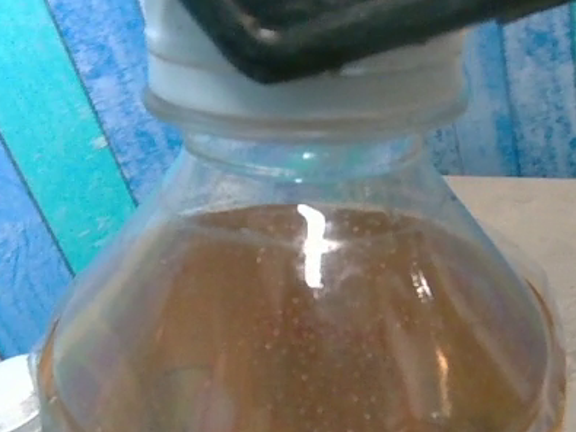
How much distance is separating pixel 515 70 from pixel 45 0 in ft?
1.68

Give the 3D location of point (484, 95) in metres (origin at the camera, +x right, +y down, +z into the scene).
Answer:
(0.246, -0.150, 0.711)

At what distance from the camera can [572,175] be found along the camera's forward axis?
68.3 centimetres

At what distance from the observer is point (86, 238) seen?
58.6 centimetres

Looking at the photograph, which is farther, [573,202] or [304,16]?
[573,202]

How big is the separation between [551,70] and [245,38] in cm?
68.8

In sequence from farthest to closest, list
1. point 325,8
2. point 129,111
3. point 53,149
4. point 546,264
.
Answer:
point 129,111 → point 53,149 → point 546,264 → point 325,8

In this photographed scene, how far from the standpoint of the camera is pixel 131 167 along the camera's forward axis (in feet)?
2.03

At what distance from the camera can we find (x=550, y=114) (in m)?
0.67

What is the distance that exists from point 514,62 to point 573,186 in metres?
0.17

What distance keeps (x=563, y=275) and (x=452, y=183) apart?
0.838ft

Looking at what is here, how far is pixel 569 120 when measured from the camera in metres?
0.66

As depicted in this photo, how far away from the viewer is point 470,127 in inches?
29.35

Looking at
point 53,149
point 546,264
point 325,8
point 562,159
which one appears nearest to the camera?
point 325,8

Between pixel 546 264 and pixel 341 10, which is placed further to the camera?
pixel 546 264

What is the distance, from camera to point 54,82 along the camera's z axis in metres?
0.56

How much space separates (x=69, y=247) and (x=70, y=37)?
0.671 feet

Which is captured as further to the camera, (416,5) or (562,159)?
(562,159)

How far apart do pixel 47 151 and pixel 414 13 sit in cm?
56.6

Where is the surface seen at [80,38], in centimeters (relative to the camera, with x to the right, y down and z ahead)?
(-20.3, -17.3, 57.6)

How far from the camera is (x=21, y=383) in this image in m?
0.23

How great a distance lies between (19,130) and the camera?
1.768 feet

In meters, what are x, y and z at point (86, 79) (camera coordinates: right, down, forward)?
(-0.200, -0.135, 0.582)
